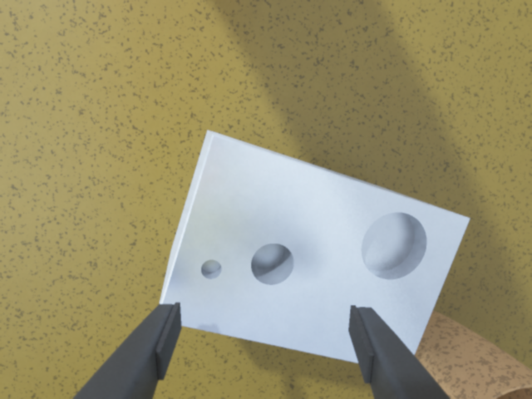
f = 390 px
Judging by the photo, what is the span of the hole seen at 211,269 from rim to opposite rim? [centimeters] 0.7
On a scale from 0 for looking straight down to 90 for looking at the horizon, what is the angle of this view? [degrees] 15
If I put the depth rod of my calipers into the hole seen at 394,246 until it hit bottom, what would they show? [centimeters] 0.9
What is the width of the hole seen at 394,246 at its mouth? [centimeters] 2.6
